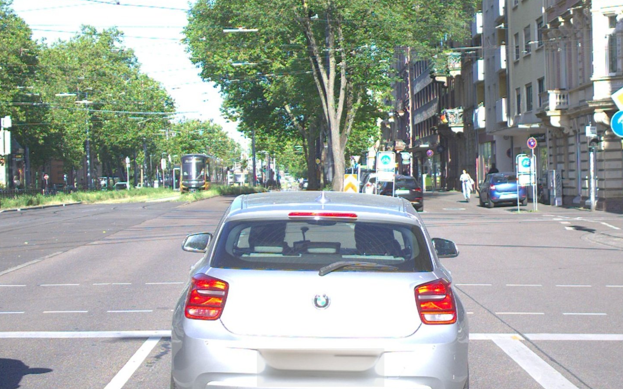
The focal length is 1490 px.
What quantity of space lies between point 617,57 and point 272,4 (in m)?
18.8

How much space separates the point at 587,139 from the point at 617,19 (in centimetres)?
859

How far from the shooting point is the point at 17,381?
36.0ft

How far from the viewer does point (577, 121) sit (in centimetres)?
6097

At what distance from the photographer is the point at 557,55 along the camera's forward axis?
67680mm

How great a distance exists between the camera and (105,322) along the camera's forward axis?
15.1 metres

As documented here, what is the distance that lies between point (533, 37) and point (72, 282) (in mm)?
56407

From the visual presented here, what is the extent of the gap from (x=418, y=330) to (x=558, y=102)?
54900mm

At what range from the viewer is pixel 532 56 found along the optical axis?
74362 mm

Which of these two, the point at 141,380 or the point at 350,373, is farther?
the point at 141,380

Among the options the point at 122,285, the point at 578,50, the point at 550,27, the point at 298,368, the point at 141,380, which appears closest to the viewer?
the point at 298,368

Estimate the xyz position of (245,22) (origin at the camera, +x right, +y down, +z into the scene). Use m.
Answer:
(-3.22, -8.30, 72.40)

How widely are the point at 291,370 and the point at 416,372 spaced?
694 mm

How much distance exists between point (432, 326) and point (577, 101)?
53851mm

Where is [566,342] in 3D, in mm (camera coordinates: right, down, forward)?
(2363, 1364, 13719)

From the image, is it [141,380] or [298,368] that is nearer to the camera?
[298,368]

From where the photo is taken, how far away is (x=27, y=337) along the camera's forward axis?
13839mm

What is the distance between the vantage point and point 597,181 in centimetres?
5759

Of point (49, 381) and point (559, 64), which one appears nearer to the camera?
point (49, 381)

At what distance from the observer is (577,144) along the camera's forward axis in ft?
206

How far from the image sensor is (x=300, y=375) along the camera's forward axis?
8303 millimetres

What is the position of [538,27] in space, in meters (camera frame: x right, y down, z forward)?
(11.20, -8.17, 73.39)

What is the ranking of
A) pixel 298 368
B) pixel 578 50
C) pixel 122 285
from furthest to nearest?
pixel 578 50 → pixel 122 285 → pixel 298 368
